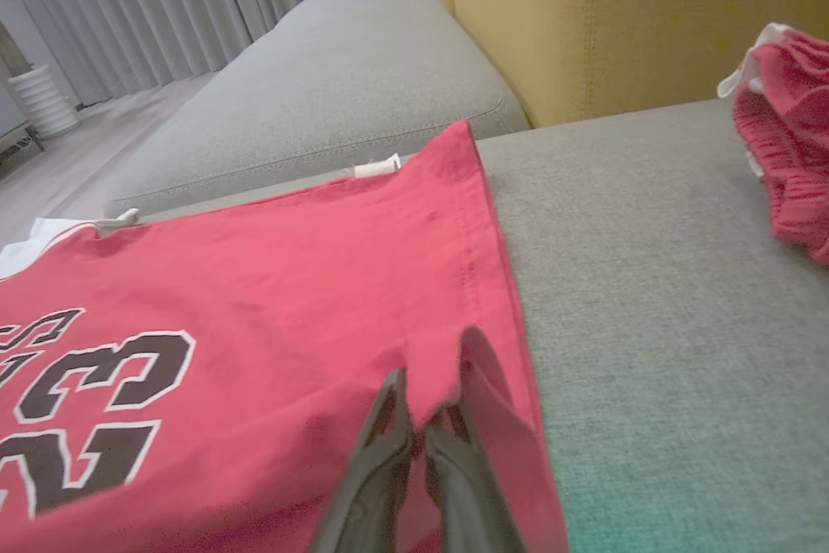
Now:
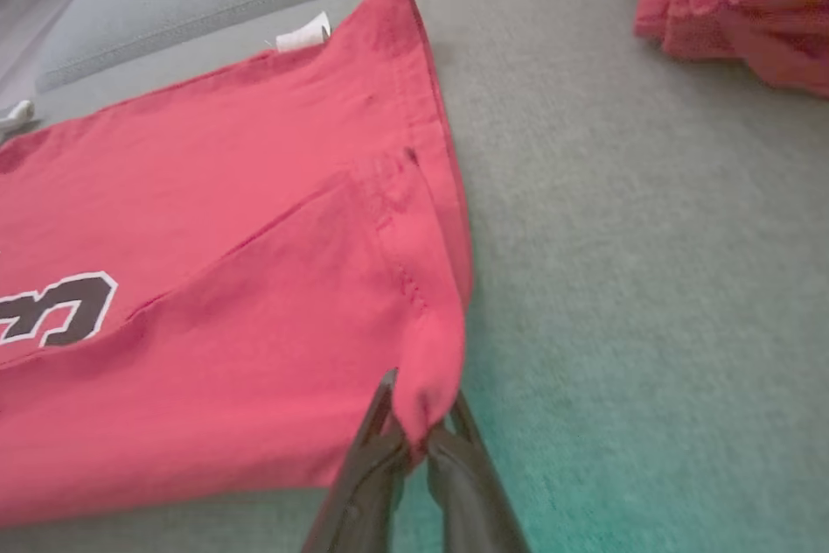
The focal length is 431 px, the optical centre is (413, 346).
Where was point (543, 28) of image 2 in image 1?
[650, 216]
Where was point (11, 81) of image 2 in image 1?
[88, 190]
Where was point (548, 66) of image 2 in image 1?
[668, 265]
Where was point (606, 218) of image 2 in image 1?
[802, 497]
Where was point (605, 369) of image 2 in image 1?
out of view
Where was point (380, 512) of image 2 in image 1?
on the gripper
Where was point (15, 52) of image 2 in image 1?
[96, 165]
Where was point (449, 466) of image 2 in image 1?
on the gripper
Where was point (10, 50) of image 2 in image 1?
[92, 163]
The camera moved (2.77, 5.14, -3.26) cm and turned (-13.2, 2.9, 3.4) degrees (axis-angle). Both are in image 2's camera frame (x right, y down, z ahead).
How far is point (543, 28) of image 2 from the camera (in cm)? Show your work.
Same point in image 1: (650, 216)
Lens distortion: small
Without the rotation = (650, 216) rotated by (13.2, -2.9, -3.4) degrees = (634, 88)
Parallax in x = 634 - 543 = 91 px
Pixels from centre = 634 - 413 = 221 px
Depth = (focal length * move right - pixels from centre * move ahead) / parallax = (431 * 2.77 - 221 * (-3.26)) / 91 = (1193.87 - (-720.46)) / 91 = 1914.33 / 91 = 21.0 cm
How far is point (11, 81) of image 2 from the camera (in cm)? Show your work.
Same point in image 1: (88, 190)
Lens distortion: too large to triangulate
Estimated depth ~ 149.8 cm
